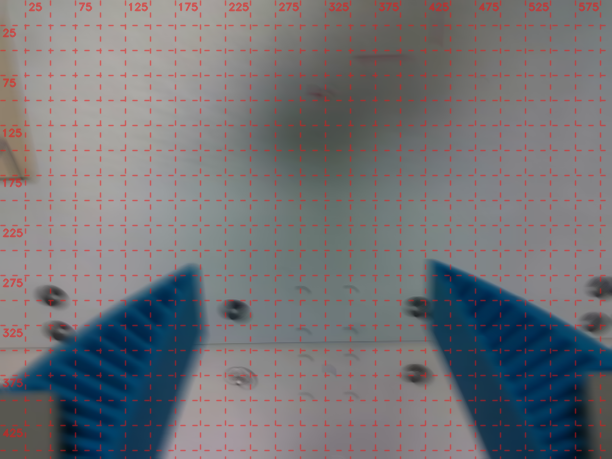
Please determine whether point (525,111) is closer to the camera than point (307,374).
Yes.

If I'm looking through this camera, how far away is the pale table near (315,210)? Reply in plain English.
Relative to the camera, the pale table near (315,210) sits at a depth of 16.0 inches.

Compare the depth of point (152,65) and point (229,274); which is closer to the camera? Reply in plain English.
Of point (152,65) and point (229,274), the lower depth value goes to point (152,65).

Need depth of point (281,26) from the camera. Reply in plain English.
Seen from the camera, point (281,26) lies at a depth of 13.7 inches.

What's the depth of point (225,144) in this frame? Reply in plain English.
The distance from the camera to point (225,144) comes out to 15.1 inches.

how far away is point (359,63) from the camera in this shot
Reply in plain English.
From the lens, point (359,63) is about 14.2 inches away.

